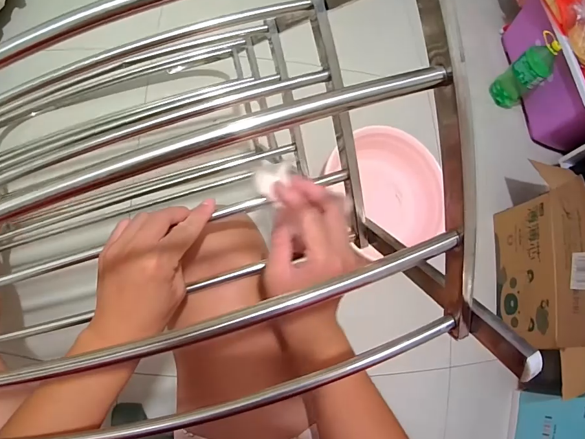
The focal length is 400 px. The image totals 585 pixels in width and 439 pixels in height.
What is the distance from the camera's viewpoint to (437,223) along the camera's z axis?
0.951 metres

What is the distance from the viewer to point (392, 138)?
0.953m

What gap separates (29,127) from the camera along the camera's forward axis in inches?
34.16

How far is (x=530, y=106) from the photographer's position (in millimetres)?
1217

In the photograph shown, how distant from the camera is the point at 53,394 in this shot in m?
0.234

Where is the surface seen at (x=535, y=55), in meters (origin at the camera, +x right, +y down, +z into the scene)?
(0.798, -0.501, 1.019)

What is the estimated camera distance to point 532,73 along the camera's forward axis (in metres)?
1.060

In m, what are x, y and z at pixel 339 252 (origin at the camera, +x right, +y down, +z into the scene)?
(0.037, 0.026, 0.309)

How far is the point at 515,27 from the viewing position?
1305mm

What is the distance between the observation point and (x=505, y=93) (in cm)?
124.0

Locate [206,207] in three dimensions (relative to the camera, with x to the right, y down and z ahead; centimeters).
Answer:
(-7.2, -1.0, 32.8)

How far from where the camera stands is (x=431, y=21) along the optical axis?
0.167 m
